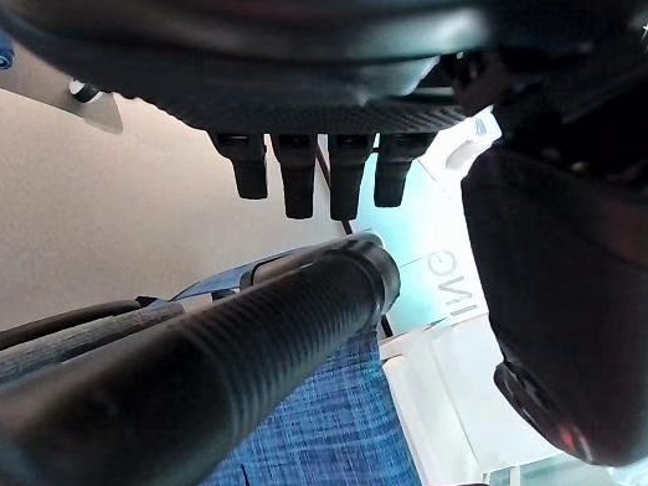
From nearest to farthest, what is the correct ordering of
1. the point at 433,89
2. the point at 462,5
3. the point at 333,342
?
the point at 462,5 → the point at 433,89 → the point at 333,342

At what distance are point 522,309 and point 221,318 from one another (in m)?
0.056

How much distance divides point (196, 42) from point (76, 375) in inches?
2.12

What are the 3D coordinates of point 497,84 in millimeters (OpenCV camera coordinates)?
(26, -24, 59)

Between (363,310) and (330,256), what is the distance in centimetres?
1.9

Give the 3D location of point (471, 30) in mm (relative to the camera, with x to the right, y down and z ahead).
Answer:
(18, -27, 49)

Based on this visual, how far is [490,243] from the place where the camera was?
64mm

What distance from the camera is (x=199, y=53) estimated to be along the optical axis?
51mm

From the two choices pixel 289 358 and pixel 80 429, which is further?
pixel 289 358

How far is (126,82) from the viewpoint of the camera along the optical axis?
57mm

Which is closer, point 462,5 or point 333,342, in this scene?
point 462,5

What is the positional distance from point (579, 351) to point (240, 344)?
0.059m

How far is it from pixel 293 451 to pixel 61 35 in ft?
0.617

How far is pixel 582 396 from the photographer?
0.203ft

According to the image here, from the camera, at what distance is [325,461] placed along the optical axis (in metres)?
0.175

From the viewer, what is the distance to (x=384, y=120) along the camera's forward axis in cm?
7.7

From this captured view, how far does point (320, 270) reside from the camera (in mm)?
100

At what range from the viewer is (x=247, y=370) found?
73mm

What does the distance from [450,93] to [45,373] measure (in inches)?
3.29

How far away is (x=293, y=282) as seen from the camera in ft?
0.299

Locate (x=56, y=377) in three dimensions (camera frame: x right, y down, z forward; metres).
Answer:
(-0.043, 0.022, 0.060)

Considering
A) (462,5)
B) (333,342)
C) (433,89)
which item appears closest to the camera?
(462,5)

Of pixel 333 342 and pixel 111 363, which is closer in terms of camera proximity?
pixel 111 363
